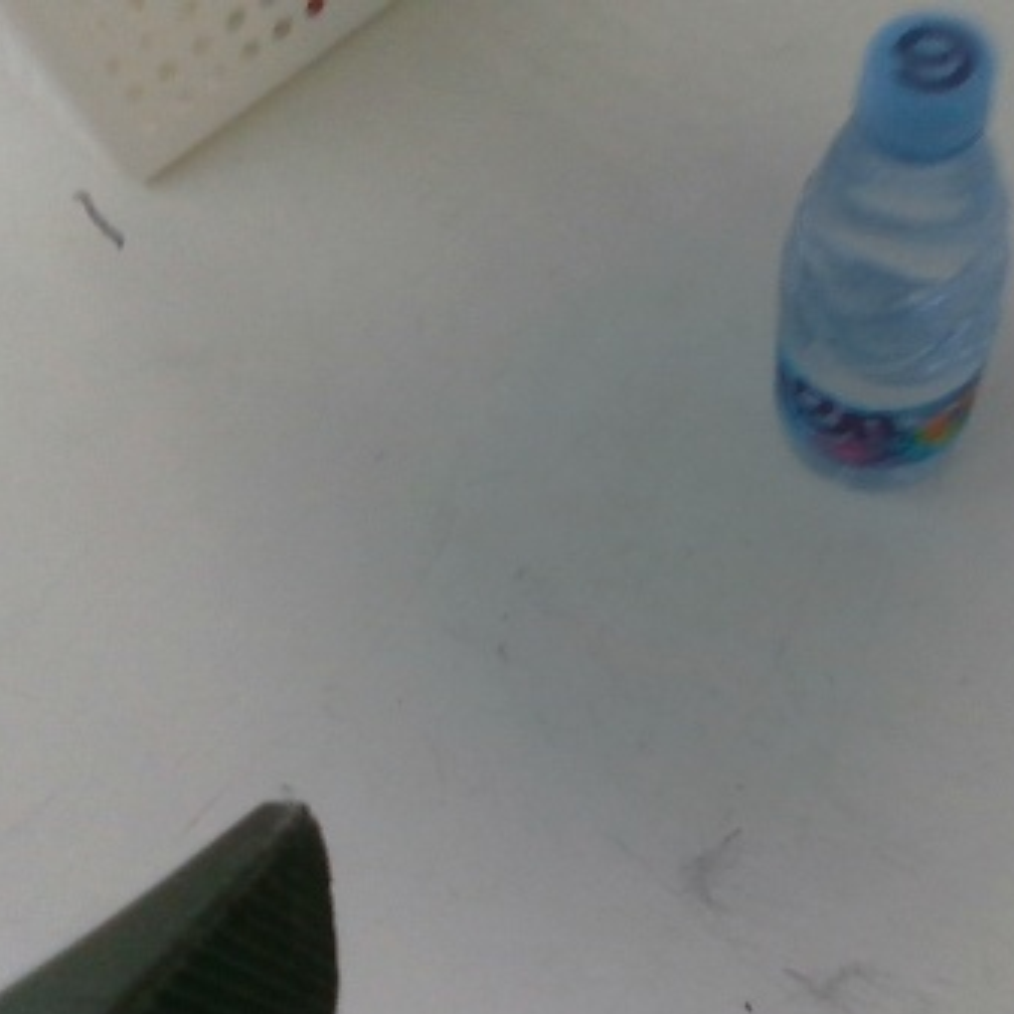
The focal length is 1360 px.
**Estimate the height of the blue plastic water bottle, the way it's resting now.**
It stands 17.6 centimetres high.

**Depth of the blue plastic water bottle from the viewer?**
Looks like 33.8 centimetres.

